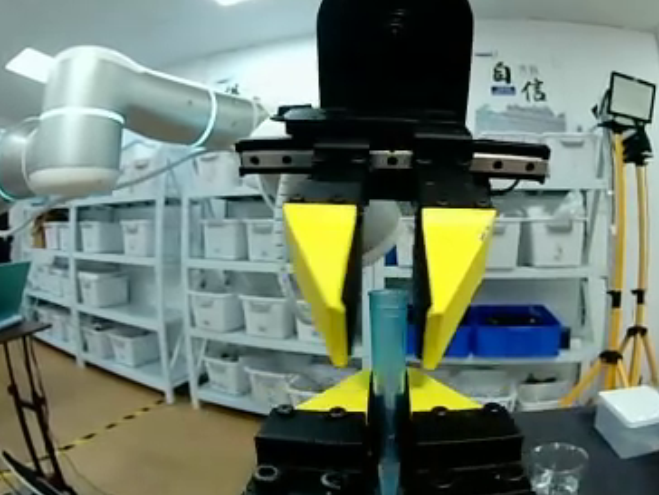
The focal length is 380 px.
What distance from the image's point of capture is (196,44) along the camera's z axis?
2701mm

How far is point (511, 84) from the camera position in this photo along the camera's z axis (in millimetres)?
2083

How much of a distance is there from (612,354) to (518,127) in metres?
1.455

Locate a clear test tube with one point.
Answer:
[384,327]

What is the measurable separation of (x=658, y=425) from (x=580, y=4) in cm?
255.3

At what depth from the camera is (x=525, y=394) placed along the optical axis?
172.0 centimetres

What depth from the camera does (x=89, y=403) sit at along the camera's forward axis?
2.068 meters

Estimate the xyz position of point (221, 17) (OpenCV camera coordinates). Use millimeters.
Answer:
(-847, -1633, 2340)

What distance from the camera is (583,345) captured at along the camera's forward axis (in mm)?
1573

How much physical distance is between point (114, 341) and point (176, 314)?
614 millimetres

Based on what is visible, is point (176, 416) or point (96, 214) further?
point (96, 214)

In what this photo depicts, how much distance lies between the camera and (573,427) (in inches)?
19.59

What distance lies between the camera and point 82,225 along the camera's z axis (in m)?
2.649

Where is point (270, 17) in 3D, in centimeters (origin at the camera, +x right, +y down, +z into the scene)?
(-48.1, -162.2, 236.5)

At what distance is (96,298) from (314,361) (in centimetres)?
181.6

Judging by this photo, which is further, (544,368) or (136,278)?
(136,278)

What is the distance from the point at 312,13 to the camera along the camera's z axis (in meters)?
2.309

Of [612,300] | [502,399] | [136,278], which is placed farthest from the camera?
[136,278]
